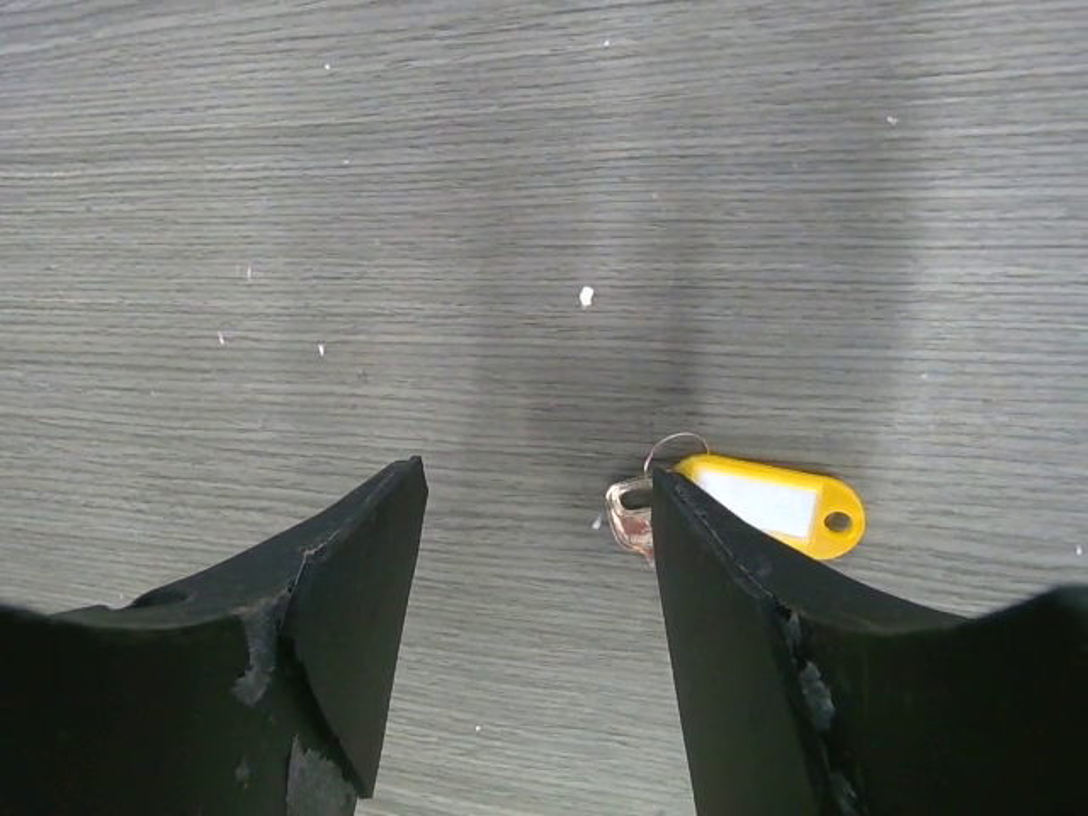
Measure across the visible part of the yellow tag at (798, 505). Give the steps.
True span ≈ 4.4 cm
Opposite edges: (699, 455), (861, 537)
Apparent span = √((861 - 699)² + (537 - 455)²) = 182 px
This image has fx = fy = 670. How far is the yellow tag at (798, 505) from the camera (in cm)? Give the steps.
Distance = focal length · true span / apparent span = 670 · 4.4 / 182 = 16.2 cm
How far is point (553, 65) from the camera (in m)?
0.17
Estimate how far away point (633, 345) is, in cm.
17.5
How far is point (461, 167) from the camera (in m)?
0.18
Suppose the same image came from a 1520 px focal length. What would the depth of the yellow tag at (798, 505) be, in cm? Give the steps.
Distance = focal length · true span / apparent span = 1520 · 4.4 / 182 = 36.7 cm
